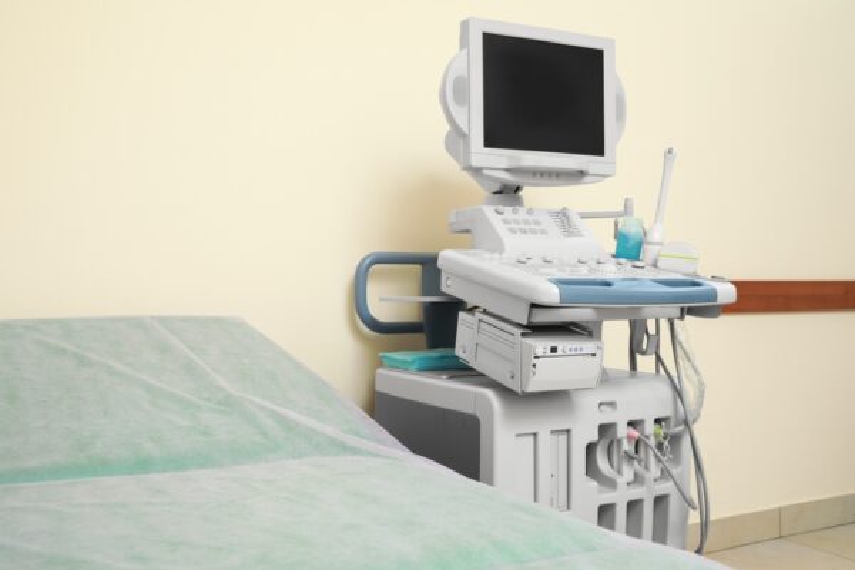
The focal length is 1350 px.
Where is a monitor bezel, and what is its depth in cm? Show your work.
Location: (529, 156)
Endpoints: (462, 32), (609, 173)
Apparent size = sqrt((609 - 462)^2 + (173 - 32)^2) = 204 px
Physical size ≈ 49.1 cm
Distance from the camera = focal length * physical size / apparent size = 1350 * 49.1 / 204 = 324.9 cm
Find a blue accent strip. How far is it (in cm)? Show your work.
Location: (634, 291)
Endpoints: (559, 291), (717, 295)
Apparent size = sqrt((717 - 559)^2 + (295 - 291)^2) = 158 px
Physical size ≈ 34.5 cm
Distance from the camera = focal length * physical size / apparent size = 1350 * 34.5 / 158 = 294.8 cm
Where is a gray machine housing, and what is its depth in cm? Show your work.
Location: (549, 442)
Endpoints: (375, 396), (686, 479)
Apparent size = sqrt((686 - 375)^2 + (479 - 396)^2) = 322 px
Physical size ≈ 74.0 cm
Distance from the camera = focal length * physical size / apparent size = 1350 * 74.0 / 322 = 310.2 cm
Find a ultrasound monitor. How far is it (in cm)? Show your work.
Location: (532, 106)
Endpoints: (445, 76), (619, 136)
Apparent size = sqrt((619 - 445)^2 + (136 - 76)^2) = 184 px
Physical size ≈ 44.7 cm
Distance from the camera = focal length * physical size / apparent size = 1350 * 44.7 / 184 = 328.0 cm
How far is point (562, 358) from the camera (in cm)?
292.6
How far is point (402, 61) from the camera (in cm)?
360.4
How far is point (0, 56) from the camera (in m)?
3.074
